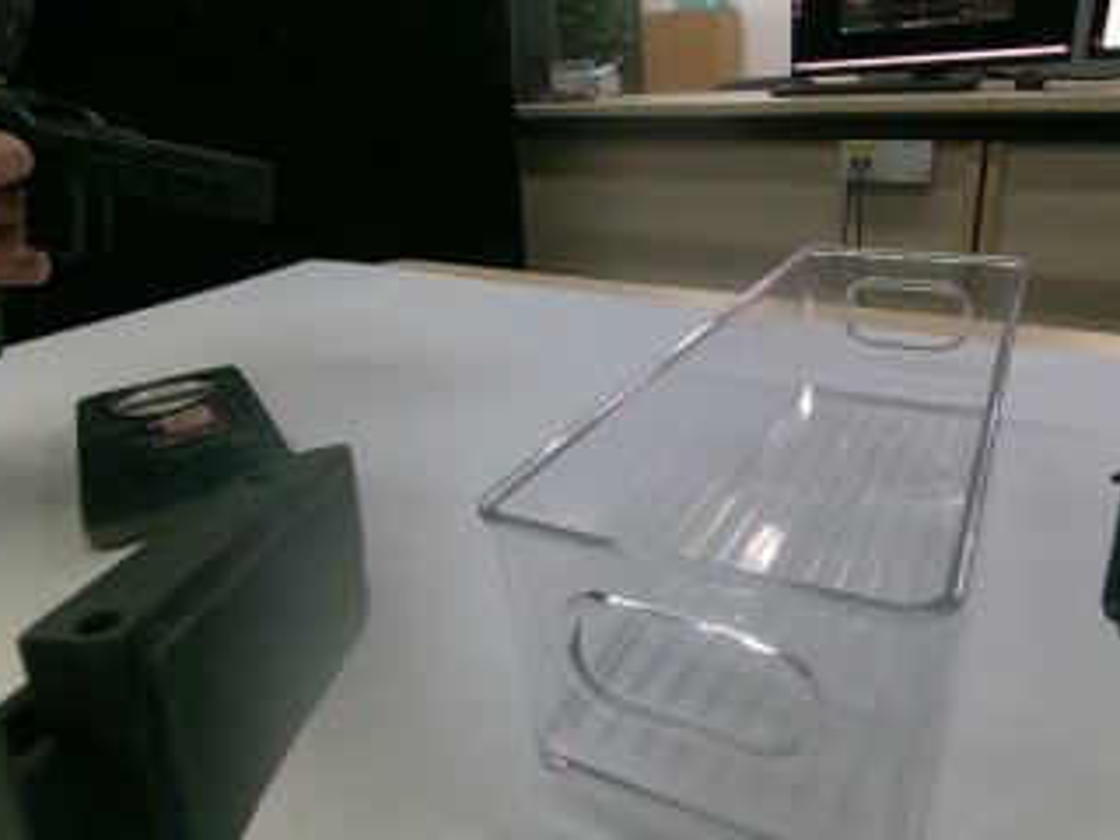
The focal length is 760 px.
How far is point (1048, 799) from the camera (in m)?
0.175
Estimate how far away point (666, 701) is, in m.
0.202
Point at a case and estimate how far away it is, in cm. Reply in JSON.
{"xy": [169, 439], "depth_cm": 34.5}
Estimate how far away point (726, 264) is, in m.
1.680
